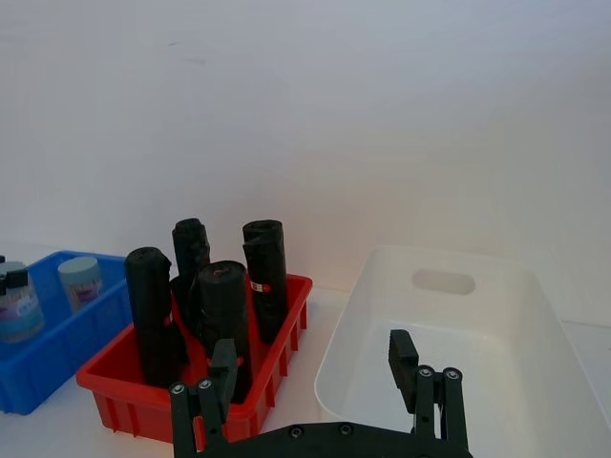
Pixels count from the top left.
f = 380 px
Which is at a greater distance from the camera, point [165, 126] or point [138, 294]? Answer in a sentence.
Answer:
Point [165, 126] lies farther out.
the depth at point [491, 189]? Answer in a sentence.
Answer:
It's roughly 19.3 inches from the lens.
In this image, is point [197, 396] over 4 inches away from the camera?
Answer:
Yes.
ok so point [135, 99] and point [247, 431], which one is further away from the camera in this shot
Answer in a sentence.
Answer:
Point [135, 99] is the farther one.
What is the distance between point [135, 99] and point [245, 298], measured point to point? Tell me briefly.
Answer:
Roughly 16.5 inches in a straight line.
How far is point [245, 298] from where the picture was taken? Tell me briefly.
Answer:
Maybe 13.7 inches.
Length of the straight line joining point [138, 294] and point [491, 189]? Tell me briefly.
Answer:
Around 17.4 inches.
